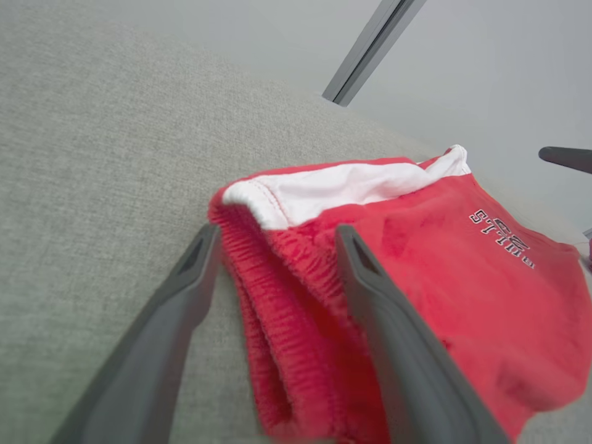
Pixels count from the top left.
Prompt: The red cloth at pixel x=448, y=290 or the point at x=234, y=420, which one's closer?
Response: The point at x=234, y=420

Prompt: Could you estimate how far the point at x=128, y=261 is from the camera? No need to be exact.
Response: About 112 millimeters

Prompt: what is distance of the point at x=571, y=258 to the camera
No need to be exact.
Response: About 256 millimeters

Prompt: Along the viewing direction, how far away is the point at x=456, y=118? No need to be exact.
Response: About 667 millimeters

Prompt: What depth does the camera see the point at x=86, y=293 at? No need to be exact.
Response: About 100 millimeters

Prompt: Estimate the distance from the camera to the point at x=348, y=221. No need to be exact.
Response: About 140 millimeters

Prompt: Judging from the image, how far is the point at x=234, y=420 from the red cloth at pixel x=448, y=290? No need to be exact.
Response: About 128 millimeters

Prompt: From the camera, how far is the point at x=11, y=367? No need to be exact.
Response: About 81 millimeters

